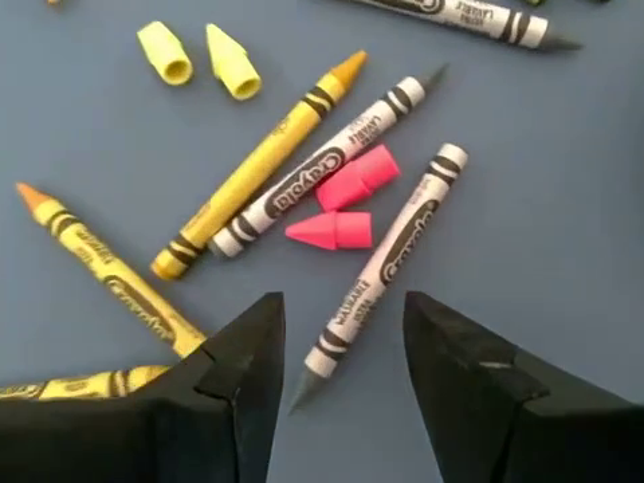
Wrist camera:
the spot at pixel (231, 99) z distance from camera	14 cm
viewer distance to the spot at pixel (341, 222)	13 cm
measured depth of the long yellow crayon @ (256, 161)	13 cm
range the long yellow crayon @ (256, 161) to the pale grey crayon @ (381, 274)	5 cm
3D dist the spot at pixel (419, 199) to the spot at pixel (77, 109)	11 cm
farther object (the spot at pixel (246, 332) | the pale grey crayon @ (381, 274))	the pale grey crayon @ (381, 274)
straight-line distance the spot at pixel (246, 332) to the spot at pixel (231, 99)	9 cm
